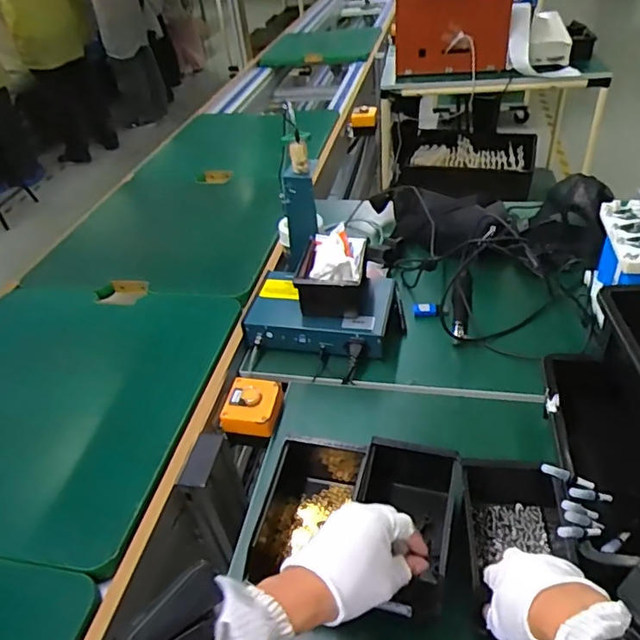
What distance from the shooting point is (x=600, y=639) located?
34.4cm

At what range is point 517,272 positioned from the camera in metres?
1.022

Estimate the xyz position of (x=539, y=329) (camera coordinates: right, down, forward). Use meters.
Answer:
(0.351, 0.016, 0.848)

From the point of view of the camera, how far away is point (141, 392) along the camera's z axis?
3.267 feet

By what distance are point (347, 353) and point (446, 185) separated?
166.3 centimetres

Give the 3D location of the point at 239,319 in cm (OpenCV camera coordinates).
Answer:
(-13.4, -0.1, 87.9)

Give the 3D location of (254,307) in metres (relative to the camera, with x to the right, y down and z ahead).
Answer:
(-0.112, -0.021, 0.895)

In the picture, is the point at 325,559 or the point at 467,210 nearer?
the point at 325,559

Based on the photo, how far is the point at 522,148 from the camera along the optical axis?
2209 millimetres

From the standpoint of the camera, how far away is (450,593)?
1.848 ft

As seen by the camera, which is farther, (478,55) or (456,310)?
(478,55)

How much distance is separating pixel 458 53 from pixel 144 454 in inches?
65.48

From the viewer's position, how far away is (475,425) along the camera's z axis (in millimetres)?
733

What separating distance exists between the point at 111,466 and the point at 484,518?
2.436 ft

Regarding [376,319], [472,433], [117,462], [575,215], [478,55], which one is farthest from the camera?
[478,55]

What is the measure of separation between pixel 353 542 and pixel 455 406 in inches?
13.68

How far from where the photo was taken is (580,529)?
51.1 centimetres

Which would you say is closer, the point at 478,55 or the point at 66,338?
the point at 66,338

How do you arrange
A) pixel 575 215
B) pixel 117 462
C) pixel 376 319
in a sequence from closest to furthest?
pixel 376 319 → pixel 575 215 → pixel 117 462

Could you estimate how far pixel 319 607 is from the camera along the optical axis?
0.412m

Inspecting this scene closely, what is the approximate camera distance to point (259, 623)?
1.221ft

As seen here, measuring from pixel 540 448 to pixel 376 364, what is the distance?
265 mm

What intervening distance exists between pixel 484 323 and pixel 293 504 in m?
0.616
